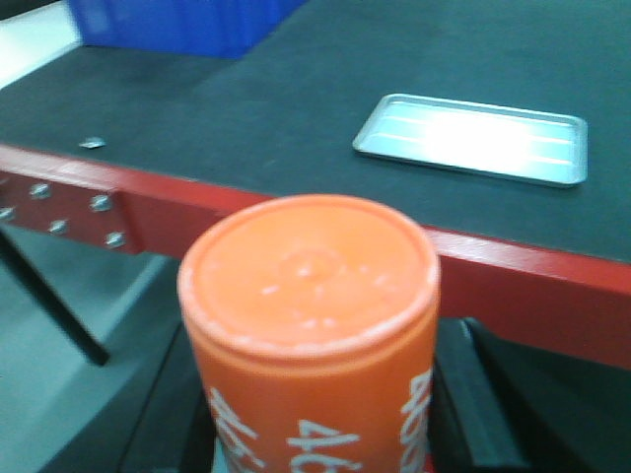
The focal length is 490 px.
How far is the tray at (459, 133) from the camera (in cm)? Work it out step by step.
Physical size ≈ 23.8 cm
Endpoints: (367, 119), (587, 154)
Apparent size = √((587 - 367)² + (154 - 119)²) = 223 px
Depth = focal length × physical size / apparent size = 490 × 23.8 / 223 = 52.3 cm
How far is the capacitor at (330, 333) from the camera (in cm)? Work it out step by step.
Physical size ≈ 3.9 cm
Endpoints: (188, 333), (436, 333)
Apparent size = 436 - 188 = 248 px
Depth = focal length × physical size / apparent size = 490 × 3.9 / 248 = 7.7 cm
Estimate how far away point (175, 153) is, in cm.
57.7
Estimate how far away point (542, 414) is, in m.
0.072
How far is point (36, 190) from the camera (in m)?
0.604
